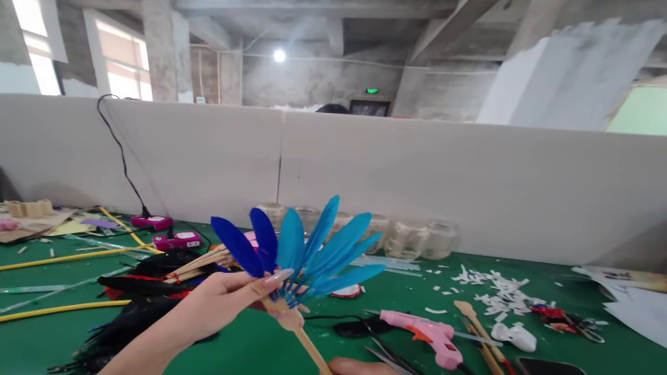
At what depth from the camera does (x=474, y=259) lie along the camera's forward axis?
75.3 centimetres

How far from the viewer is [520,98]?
207.0 centimetres

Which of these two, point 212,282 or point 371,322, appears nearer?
point 212,282

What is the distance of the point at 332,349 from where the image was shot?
1.086 feet

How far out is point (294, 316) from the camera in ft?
0.73

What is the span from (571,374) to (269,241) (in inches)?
18.04

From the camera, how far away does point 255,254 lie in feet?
0.75

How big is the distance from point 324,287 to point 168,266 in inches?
15.61

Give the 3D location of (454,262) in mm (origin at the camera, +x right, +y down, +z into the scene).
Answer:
(294, 249, 711)

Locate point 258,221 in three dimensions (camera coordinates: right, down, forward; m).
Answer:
(-0.062, 0.037, 0.227)

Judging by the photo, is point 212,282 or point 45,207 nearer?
point 212,282

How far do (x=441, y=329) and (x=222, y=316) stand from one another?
1.101ft

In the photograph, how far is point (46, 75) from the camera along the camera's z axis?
3.75 metres

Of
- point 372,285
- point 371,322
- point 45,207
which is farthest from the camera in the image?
point 45,207

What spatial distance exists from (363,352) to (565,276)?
62.4 cm

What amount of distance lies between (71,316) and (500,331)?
644mm

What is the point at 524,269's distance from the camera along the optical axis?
728mm

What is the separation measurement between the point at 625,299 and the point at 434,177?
0.48 meters

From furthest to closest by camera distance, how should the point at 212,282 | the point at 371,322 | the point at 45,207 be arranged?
the point at 45,207 > the point at 371,322 > the point at 212,282

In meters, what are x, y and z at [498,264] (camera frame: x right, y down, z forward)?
(0.409, 0.260, 0.741)

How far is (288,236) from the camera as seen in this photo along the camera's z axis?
0.738 feet

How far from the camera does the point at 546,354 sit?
0.40m
